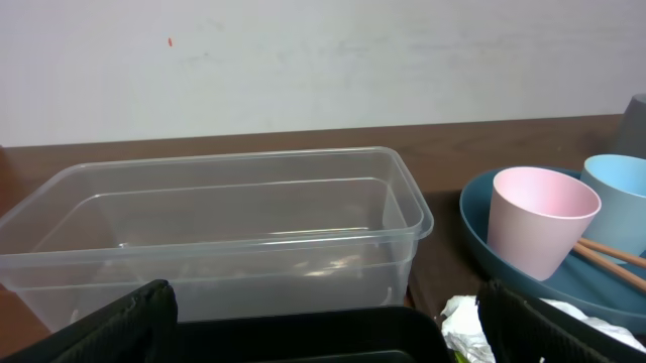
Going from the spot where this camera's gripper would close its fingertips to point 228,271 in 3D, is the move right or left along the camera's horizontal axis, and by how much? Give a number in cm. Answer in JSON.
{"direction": "left", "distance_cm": 6.7}

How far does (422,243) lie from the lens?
1.129ft

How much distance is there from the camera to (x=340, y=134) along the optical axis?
1.954ft

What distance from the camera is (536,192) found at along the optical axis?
0.969 feet

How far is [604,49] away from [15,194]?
96.5 centimetres

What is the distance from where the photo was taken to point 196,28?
20.07 inches

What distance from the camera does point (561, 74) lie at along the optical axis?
58.9 centimetres

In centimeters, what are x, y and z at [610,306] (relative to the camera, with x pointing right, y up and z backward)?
(23.5, -10.2, -26.8)

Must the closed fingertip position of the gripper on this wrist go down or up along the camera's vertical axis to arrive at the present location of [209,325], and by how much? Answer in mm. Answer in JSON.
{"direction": "down", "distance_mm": 64}

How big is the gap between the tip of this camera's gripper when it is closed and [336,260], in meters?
0.141

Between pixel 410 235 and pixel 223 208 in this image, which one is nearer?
pixel 410 235

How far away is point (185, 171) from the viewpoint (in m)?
0.318

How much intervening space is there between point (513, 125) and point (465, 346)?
1.645ft

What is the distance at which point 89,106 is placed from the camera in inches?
22.04

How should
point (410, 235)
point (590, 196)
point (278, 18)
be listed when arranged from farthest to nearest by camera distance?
point (278, 18) → point (590, 196) → point (410, 235)

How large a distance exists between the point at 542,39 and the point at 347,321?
591 mm

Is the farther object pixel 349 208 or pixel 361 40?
pixel 361 40

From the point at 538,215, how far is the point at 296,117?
1.435 ft

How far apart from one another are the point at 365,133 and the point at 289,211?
297 millimetres

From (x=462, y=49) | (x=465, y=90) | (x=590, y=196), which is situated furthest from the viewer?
(x=465, y=90)

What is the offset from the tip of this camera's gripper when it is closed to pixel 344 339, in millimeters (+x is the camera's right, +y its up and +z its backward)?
(15, -81, -143)

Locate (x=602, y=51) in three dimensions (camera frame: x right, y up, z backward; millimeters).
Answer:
(488, 230, -573)

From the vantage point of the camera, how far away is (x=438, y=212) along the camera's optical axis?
15.38 inches

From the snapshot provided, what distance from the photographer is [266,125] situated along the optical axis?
0.602 m

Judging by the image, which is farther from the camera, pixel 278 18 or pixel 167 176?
pixel 278 18

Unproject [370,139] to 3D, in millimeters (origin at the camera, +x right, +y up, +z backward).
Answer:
(79, 74, -575)

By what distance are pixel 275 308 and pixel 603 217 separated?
291 mm
